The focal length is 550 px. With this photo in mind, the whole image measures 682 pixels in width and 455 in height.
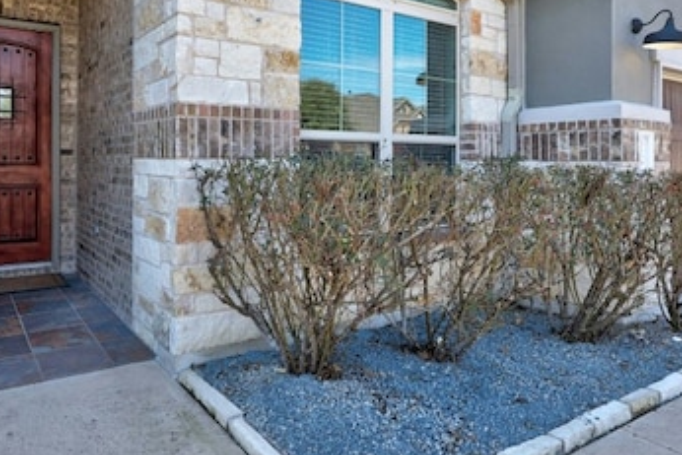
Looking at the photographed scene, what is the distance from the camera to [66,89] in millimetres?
5256

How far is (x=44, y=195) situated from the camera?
537cm

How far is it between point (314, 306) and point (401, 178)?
0.85m

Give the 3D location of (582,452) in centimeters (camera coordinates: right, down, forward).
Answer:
(112, 105, 301)

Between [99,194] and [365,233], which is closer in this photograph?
[365,233]

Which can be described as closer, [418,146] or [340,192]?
[340,192]

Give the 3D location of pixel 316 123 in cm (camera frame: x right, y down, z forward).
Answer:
(-20, -81, 413)

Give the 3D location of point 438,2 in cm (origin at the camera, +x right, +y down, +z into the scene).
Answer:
(85, -202, 488)

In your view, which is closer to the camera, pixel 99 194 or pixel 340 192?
pixel 340 192

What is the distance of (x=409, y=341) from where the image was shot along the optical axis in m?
3.95

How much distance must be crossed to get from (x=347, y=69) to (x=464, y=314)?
200 centimetres

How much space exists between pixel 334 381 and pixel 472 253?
116cm

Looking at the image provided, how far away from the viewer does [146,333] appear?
378 cm

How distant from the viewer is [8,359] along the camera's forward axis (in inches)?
135

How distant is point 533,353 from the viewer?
410cm

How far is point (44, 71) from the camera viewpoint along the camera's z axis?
5.20 m

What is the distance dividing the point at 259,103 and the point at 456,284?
1.74 meters

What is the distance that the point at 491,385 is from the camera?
353 centimetres

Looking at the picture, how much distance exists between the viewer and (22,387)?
310 cm

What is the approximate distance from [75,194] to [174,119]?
2.84m

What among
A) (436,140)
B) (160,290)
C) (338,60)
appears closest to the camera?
(160,290)

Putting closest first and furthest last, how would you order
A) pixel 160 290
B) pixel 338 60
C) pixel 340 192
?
1. pixel 340 192
2. pixel 160 290
3. pixel 338 60

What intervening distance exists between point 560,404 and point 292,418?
4.93ft
